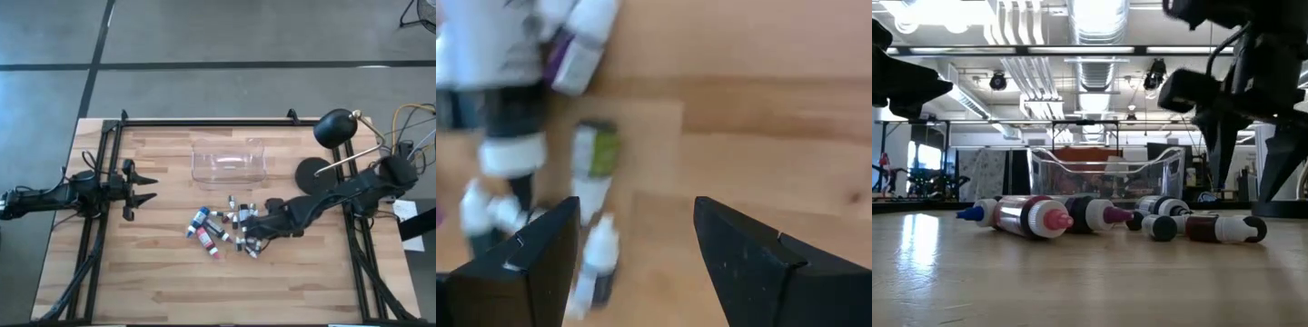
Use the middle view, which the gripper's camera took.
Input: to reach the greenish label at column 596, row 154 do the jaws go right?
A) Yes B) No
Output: B
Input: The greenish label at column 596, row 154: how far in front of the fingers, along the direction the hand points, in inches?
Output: 1.1 inches
